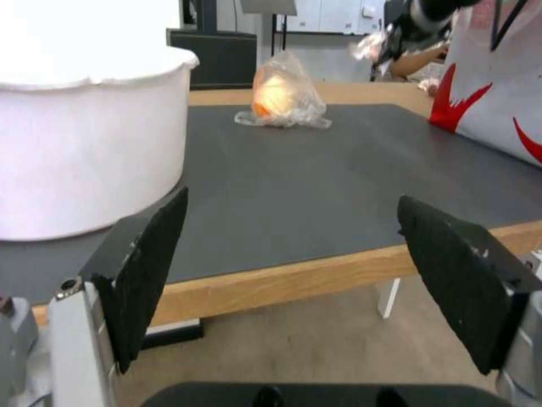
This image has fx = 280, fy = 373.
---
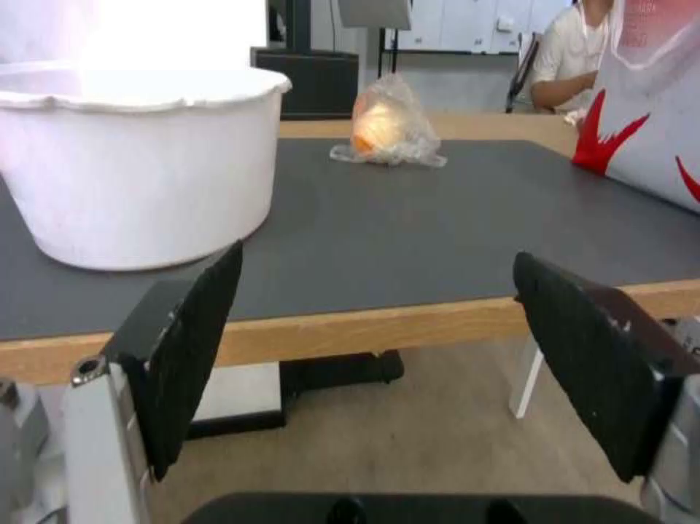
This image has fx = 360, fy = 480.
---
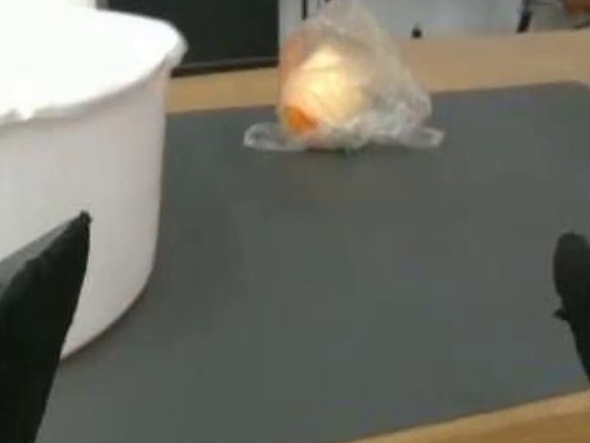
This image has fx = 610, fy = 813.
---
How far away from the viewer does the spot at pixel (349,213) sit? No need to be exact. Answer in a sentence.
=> The spot at pixel (349,213) is at a depth of 41 centimetres.
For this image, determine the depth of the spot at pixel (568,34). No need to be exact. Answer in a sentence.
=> The spot at pixel (568,34) lies at roughly 97 centimetres from the camera.
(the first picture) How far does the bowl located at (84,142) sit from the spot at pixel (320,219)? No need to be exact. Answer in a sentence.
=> The direct distance between the spot at pixel (320,219) and the bowl located at (84,142) works out to 21 centimetres.
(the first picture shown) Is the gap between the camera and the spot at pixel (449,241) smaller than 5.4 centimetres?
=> Nope
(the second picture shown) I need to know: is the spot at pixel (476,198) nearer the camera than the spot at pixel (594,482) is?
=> Yep
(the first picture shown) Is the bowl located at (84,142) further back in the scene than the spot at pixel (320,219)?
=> Nope
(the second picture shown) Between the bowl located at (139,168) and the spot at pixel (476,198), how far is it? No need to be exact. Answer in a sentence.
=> The spot at pixel (476,198) and the bowl located at (139,168) sit about 35 centimetres from each other.
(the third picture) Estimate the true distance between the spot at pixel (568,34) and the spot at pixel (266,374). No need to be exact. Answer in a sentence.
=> Between the spot at pixel (568,34) and the spot at pixel (266,374), the distance is 86 centimetres.
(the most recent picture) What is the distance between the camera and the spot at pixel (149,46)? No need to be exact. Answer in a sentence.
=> Seen from the camera, the spot at pixel (149,46) lies at a depth of 36 centimetres.
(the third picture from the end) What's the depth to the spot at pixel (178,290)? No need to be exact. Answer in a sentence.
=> The spot at pixel (178,290) has a depth from the camera of 20 centimetres.
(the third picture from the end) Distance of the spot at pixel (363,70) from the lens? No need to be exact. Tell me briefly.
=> The spot at pixel (363,70) sits 332 centimetres from the camera.
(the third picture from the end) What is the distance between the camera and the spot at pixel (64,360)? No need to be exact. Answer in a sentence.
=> The z-distance from the camera to the spot at pixel (64,360) is 6 centimetres.
